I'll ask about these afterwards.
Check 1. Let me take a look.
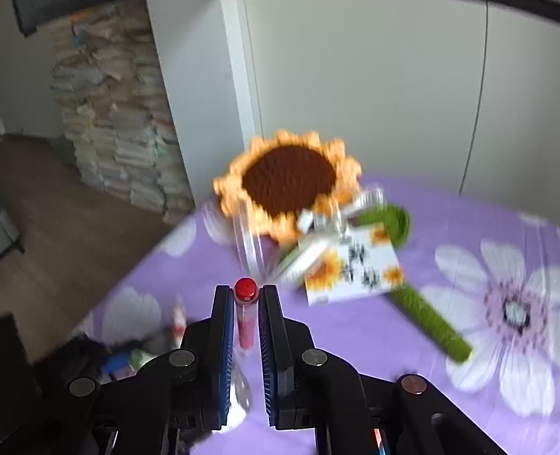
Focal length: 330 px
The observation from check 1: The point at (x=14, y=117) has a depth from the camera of 2246 mm.
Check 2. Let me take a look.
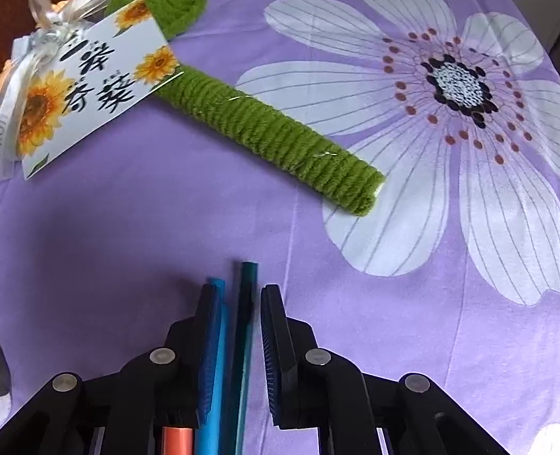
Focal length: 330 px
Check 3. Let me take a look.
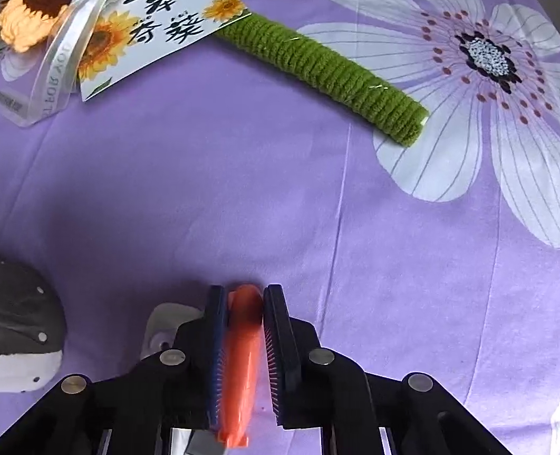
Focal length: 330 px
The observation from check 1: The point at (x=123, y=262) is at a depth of 1113 mm.
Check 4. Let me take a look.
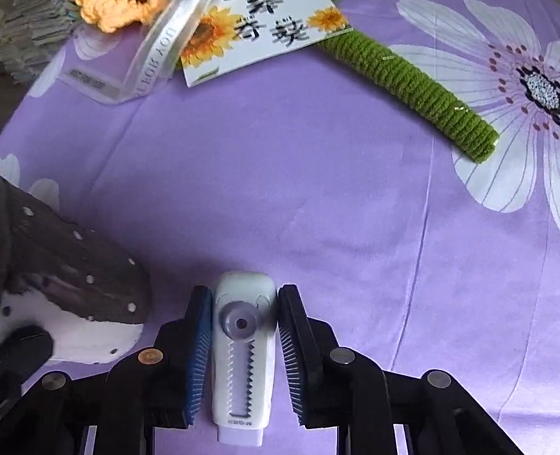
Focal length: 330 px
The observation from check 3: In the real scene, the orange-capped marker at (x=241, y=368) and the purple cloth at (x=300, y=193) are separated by 78 mm, point to point.
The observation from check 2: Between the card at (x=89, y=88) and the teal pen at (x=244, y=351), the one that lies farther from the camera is the card.
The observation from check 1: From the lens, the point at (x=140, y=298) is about 365 mm away.
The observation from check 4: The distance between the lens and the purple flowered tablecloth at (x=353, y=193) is 162 mm.
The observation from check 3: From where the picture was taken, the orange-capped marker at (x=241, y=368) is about 115 mm away.
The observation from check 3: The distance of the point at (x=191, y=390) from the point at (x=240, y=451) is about 68 mm.
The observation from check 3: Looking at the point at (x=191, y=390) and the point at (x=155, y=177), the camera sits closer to the point at (x=191, y=390).
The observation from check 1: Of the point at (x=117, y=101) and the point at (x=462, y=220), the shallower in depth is the point at (x=462, y=220).
